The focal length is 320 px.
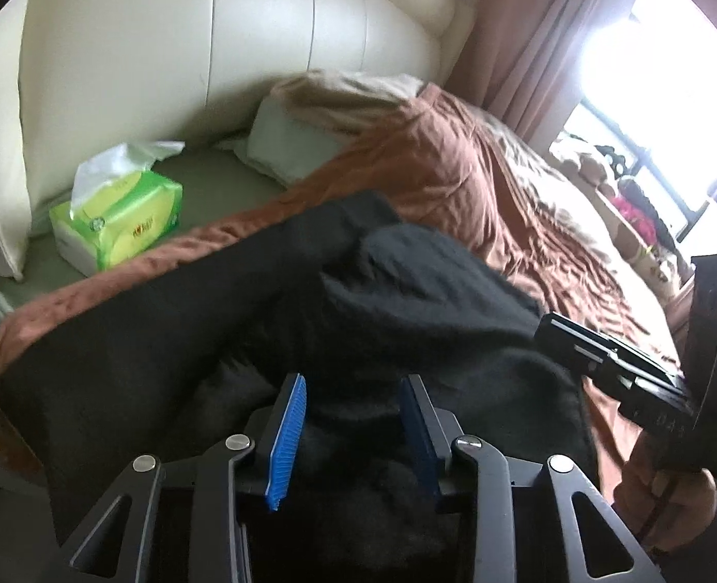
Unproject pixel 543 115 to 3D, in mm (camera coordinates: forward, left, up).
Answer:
(1161, -882, 836)

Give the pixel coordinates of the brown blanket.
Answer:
(512, 230)

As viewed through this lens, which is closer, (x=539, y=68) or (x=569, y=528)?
(x=569, y=528)

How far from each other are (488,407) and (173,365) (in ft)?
0.44

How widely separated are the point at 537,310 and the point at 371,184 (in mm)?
264

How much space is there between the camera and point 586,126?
1595 millimetres

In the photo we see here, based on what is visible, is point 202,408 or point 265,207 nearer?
point 202,408

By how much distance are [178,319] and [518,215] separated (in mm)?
709

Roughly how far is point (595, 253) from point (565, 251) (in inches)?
7.48

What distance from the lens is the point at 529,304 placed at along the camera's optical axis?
0.19m

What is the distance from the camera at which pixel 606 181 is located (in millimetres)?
1166

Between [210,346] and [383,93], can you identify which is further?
[383,93]

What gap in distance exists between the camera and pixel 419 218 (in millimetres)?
389

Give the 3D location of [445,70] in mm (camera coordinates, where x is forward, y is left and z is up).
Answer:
(1156, -403, 1003)

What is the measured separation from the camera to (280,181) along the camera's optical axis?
17.64 inches

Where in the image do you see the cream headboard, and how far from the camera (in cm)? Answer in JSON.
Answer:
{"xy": [191, 70], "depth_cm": 28.3}

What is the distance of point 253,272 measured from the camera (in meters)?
0.16

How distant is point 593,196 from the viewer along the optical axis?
3.995 ft

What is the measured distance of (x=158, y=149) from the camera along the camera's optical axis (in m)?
0.24
